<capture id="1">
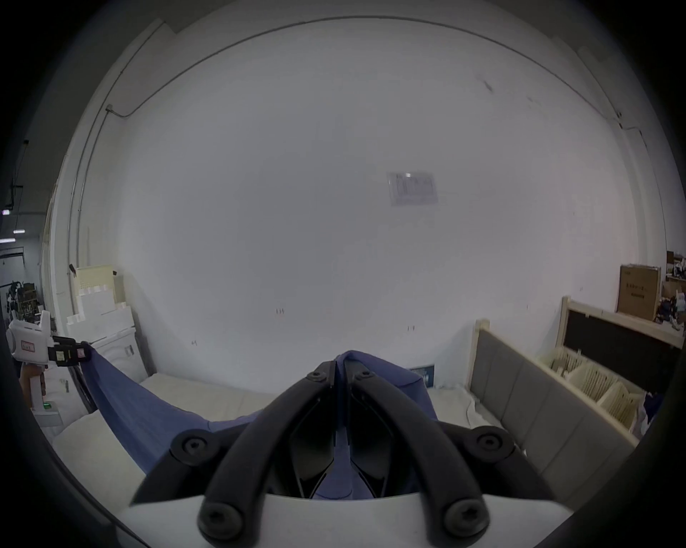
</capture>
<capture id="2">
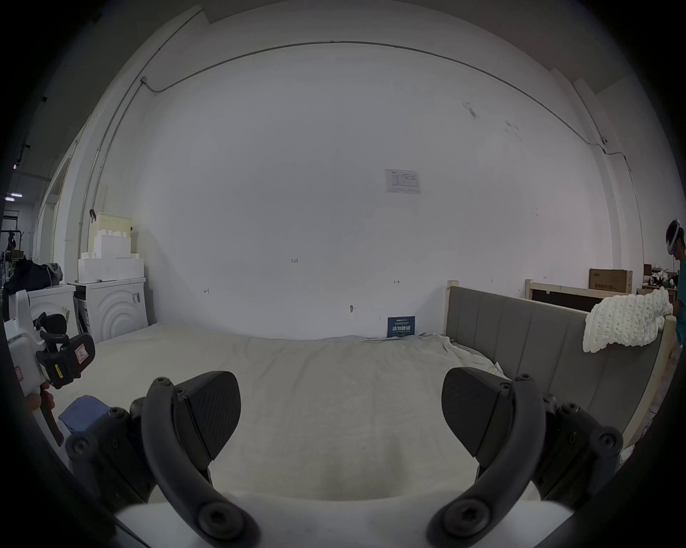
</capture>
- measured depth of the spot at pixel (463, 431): 60 millimetres
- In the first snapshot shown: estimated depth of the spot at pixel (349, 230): 883 millimetres
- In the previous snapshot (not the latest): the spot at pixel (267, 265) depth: 916 millimetres
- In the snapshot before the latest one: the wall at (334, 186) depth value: 866 millimetres
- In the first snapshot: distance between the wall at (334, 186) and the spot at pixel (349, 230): 220 millimetres
